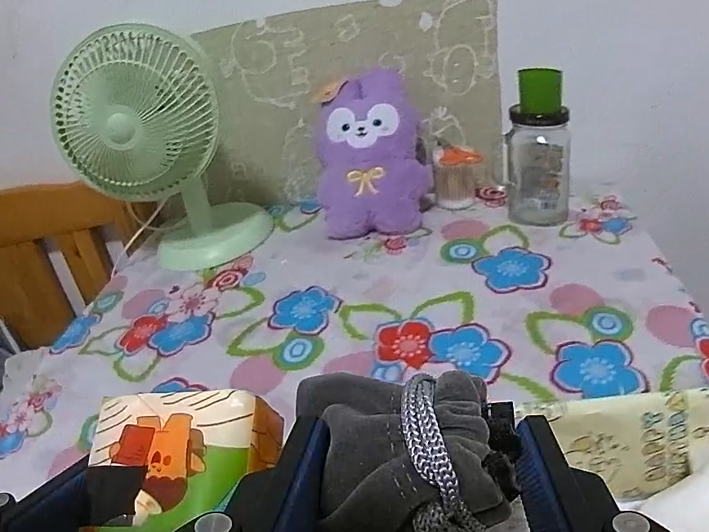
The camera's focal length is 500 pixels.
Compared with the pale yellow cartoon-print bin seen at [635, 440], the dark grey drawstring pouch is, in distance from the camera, closer.
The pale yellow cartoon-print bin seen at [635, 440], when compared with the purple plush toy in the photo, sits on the right.
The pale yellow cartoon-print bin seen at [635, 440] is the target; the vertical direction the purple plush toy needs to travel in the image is down.
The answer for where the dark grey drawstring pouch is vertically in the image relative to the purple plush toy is down.
